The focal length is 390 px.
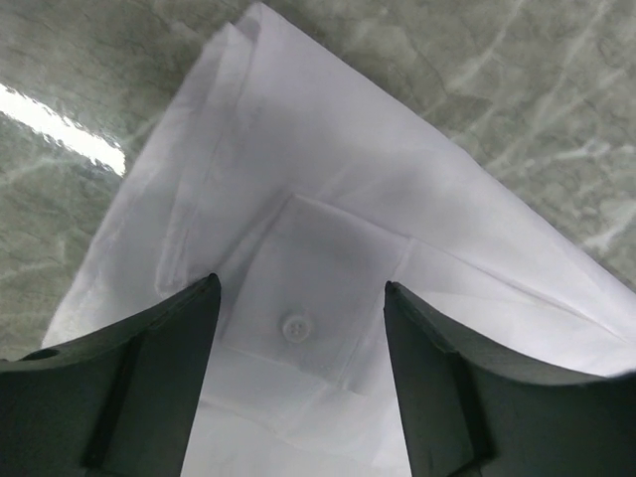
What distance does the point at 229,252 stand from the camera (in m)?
0.147

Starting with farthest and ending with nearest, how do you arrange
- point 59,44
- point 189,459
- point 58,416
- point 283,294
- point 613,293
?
1. point 613,293
2. point 189,459
3. point 283,294
4. point 59,44
5. point 58,416

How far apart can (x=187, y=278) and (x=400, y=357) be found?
0.082m

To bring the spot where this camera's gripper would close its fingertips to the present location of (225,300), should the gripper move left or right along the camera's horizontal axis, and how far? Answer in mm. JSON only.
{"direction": "left", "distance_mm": 30}

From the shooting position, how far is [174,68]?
0.117 m

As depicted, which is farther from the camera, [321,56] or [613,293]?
[613,293]

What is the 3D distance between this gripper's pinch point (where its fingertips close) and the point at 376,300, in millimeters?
39

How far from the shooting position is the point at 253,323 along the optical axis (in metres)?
0.161

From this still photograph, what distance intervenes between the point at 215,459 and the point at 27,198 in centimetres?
14.6

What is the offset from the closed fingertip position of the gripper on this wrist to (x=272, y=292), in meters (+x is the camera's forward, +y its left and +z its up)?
(0.008, 0.012, -0.003)

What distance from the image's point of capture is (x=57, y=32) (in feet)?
0.349

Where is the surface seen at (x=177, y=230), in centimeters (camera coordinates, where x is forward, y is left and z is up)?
(13.7, 4.9, 0.4)

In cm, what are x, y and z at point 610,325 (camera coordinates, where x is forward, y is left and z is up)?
(21.3, -16.3, -4.7)

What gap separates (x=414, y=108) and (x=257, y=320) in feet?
0.337

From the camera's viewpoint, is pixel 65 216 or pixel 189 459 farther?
pixel 189 459

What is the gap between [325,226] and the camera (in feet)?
0.498

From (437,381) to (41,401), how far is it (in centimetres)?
7.4

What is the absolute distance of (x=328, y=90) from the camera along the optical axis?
13.0 centimetres

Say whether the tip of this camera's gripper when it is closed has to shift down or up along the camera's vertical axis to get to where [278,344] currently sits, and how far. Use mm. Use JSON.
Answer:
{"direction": "down", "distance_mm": 27}

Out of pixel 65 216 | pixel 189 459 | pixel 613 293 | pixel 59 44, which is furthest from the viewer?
pixel 613 293

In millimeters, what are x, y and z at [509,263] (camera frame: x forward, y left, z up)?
(179, -89, -11)

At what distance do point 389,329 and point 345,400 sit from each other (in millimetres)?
62

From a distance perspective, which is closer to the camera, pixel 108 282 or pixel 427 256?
pixel 108 282

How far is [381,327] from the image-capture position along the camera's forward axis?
0.581 feet

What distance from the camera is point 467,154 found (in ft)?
0.506

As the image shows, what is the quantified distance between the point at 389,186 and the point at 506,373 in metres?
0.094

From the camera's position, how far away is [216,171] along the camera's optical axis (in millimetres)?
133
